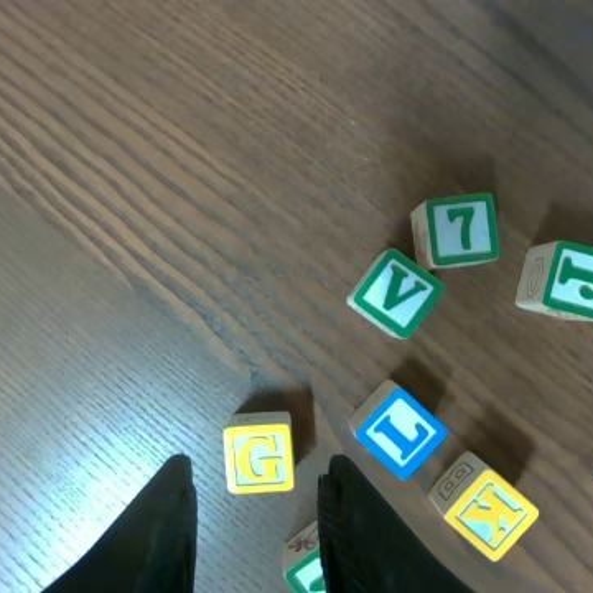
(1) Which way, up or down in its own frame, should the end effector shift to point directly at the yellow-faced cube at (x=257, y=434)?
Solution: down
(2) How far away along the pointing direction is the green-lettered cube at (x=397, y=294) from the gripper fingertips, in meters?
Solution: 0.143 meters
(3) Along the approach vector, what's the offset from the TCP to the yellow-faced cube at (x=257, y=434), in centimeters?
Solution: 11.8 centimeters
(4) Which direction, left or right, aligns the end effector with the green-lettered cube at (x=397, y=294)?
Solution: right
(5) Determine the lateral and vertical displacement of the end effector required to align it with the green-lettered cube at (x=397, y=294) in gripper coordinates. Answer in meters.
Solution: right: 0.065 meters and down: 0.031 meters
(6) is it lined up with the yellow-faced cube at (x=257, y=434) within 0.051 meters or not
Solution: no
